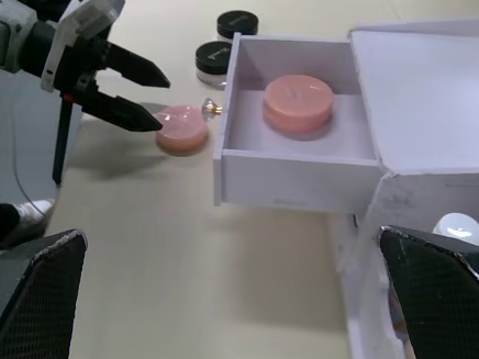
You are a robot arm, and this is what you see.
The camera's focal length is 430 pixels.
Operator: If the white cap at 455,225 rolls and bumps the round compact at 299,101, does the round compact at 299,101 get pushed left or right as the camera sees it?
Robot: left
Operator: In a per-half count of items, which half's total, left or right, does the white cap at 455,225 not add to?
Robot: left
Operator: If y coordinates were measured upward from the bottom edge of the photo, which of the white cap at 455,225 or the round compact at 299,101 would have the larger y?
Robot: the round compact
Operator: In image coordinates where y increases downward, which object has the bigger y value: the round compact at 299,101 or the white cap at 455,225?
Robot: the white cap
